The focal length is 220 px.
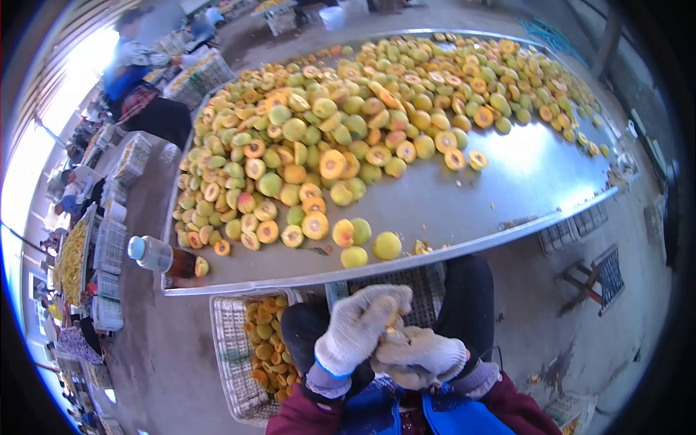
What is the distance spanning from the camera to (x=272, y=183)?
0.592m

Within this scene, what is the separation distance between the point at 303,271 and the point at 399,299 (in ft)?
1.131

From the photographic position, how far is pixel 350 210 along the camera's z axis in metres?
0.589

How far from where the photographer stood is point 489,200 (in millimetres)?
501

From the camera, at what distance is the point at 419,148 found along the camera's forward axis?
1.888 ft

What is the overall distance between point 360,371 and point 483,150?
0.651 metres

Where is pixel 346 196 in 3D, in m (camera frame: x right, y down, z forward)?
(0.013, -0.048, 0.558)

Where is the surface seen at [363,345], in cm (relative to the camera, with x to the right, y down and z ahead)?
(2.6, 14.9, 22.3)

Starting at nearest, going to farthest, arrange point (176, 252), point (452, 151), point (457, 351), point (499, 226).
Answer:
1. point (457, 351)
2. point (499, 226)
3. point (452, 151)
4. point (176, 252)

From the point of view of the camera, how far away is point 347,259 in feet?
1.662

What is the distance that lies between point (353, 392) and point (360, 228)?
1.165 feet

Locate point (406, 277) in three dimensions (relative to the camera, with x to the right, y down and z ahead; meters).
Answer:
(0.259, 0.248, 0.836)

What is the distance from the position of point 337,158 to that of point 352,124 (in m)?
0.112

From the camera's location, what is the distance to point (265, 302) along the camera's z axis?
79.7cm

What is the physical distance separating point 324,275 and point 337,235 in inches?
3.82

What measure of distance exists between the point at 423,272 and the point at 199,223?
2.769 feet

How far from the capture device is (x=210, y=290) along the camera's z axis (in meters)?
0.517

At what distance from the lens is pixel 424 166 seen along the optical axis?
22.91 inches

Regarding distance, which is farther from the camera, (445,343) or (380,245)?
(380,245)

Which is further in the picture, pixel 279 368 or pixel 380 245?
pixel 279 368

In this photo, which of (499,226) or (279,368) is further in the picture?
(279,368)

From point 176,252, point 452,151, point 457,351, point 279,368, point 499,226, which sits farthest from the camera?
point 279,368

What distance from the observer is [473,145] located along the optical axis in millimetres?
562
